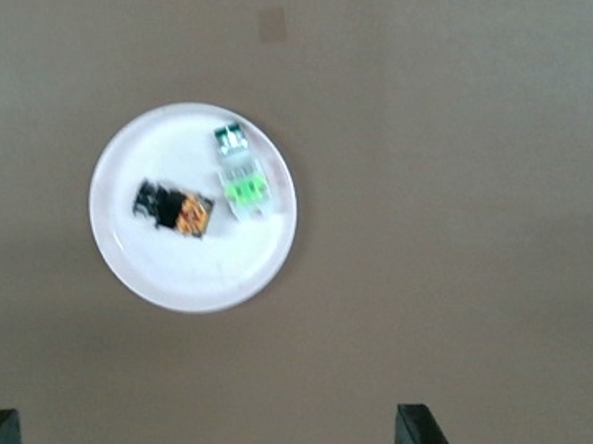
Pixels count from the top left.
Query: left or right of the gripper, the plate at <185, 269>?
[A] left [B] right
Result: A
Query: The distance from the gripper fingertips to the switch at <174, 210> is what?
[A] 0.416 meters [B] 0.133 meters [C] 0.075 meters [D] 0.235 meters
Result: A
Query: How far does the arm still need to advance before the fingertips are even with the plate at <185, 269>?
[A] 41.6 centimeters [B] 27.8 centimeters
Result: A
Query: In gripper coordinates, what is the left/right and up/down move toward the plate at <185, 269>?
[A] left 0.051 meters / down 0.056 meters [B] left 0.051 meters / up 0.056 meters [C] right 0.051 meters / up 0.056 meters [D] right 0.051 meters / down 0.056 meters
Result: A
